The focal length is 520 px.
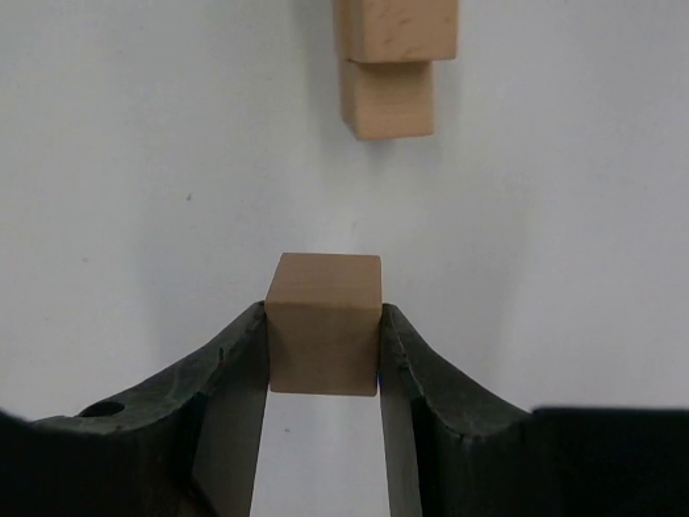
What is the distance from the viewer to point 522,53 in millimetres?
261

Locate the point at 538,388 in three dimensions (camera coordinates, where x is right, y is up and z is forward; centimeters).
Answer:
(12.8, -8.6, 34.3)

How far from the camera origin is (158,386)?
0.087 m

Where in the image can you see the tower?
(396,42)

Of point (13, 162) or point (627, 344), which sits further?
point (627, 344)

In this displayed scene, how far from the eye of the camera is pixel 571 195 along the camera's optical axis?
29.3 centimetres

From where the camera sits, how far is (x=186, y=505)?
0.072 metres

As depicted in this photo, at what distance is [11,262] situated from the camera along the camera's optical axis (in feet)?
0.916

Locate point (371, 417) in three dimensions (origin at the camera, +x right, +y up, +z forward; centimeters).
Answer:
(1.8, -10.4, 34.0)

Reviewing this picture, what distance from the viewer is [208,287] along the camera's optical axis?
0.968 feet

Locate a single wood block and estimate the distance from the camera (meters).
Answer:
[326,322], 0.135 meters

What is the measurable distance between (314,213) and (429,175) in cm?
6.6

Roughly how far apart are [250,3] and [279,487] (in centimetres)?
30.0

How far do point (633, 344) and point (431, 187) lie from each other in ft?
0.580

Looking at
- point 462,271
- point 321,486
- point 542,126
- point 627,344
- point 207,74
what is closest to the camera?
point 207,74

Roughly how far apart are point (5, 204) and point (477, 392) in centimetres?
27.4

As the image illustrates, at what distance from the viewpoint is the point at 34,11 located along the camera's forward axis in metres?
0.234

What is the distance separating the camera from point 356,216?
0.286 metres

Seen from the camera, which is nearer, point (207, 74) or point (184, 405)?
point (184, 405)
